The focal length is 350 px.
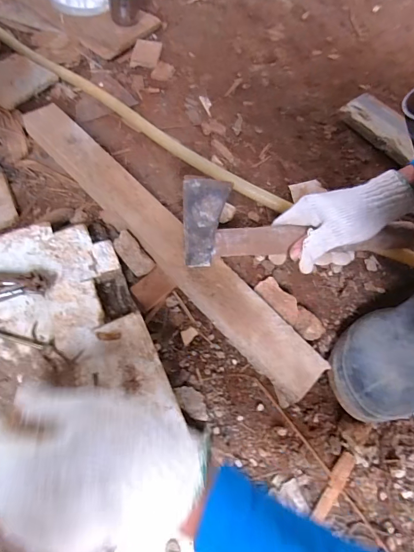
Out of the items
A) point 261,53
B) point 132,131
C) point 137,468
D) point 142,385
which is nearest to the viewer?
point 137,468

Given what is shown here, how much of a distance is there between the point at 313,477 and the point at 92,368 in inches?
10.00

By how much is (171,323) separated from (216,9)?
0.676 m

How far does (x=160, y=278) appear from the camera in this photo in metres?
0.449

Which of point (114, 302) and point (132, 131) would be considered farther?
point (132, 131)

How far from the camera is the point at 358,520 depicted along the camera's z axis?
40.6 cm

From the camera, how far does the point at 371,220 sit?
41.1 centimetres

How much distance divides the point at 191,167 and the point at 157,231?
0.140 metres

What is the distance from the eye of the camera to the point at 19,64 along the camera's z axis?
0.544 metres

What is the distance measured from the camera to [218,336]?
0.441 meters

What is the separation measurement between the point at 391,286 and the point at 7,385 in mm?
483

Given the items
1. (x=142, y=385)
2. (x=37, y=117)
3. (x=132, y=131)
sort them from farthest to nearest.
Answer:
1. (x=132, y=131)
2. (x=37, y=117)
3. (x=142, y=385)

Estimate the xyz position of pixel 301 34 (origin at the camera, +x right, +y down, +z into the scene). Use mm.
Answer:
(193, -502, 670)

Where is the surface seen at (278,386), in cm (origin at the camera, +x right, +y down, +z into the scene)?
(7.4, 11.6, 41.4)

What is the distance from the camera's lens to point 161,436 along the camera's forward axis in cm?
25.1

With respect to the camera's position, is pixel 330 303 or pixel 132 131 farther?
pixel 132 131

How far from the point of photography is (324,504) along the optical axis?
1.320 ft

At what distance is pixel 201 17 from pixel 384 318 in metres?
0.665

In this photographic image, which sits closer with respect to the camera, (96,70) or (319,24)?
(96,70)

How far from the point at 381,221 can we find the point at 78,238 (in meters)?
0.356

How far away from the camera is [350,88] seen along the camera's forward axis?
0.634 m

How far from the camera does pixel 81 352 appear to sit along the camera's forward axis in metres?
0.364

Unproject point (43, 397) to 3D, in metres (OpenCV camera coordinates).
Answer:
(-0.130, 0.093, 0.274)
